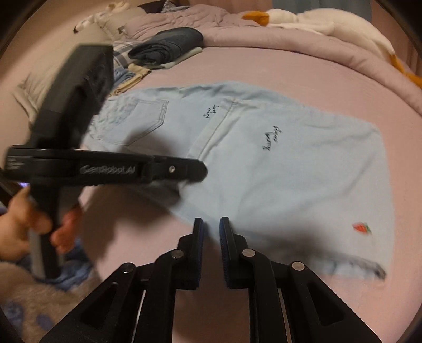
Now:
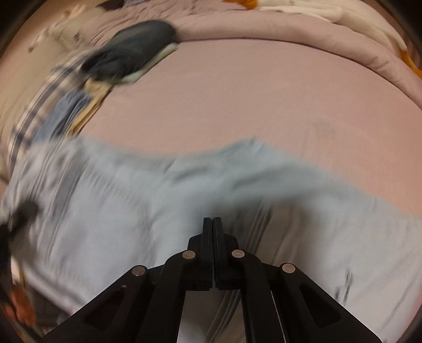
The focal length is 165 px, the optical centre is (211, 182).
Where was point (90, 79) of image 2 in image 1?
[132, 63]
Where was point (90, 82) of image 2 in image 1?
[133, 65]
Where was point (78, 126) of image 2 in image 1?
[123, 89]
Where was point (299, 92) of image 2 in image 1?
[265, 73]
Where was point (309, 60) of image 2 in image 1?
[287, 60]
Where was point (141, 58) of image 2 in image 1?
[175, 53]
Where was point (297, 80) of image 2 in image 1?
[269, 69]
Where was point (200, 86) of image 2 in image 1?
[208, 71]
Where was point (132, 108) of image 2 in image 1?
[166, 80]
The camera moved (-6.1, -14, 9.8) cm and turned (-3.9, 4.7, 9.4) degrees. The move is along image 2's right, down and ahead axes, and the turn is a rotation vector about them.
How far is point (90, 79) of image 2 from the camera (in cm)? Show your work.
Same point in image 1: (132, 63)
Lens distortion: too large to triangulate
Depth ≈ 28.0 cm
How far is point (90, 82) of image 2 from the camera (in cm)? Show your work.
Same point in image 1: (133, 65)
Lens distortion: too large to triangulate
Depth ≈ 28.9 cm
